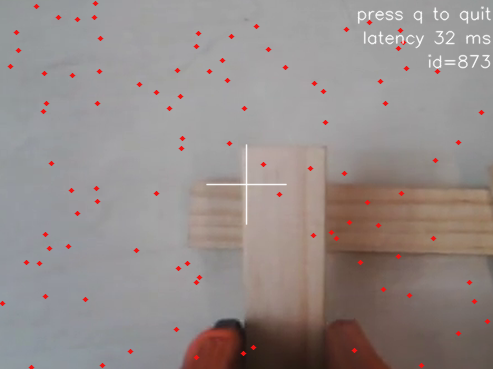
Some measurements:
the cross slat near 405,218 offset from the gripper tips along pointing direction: 33 millimeters
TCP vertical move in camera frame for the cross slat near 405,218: up
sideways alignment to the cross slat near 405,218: right: 31 millimeters
